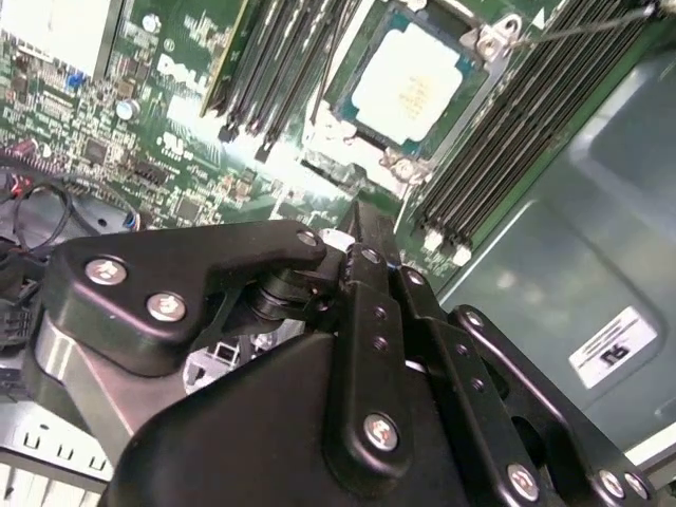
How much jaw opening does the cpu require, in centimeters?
about 4.3 centimeters
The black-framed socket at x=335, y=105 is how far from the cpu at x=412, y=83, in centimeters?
about 4.0 centimeters
